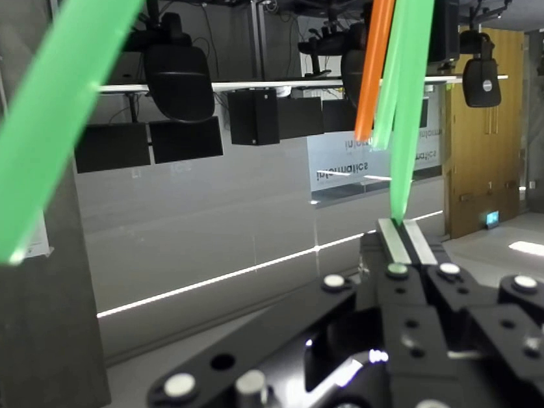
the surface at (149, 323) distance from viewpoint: 3.9 m
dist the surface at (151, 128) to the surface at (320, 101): 1.4 m
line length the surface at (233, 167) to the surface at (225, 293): 1.2 m
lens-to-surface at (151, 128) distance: 3.4 m
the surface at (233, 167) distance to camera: 4.1 m
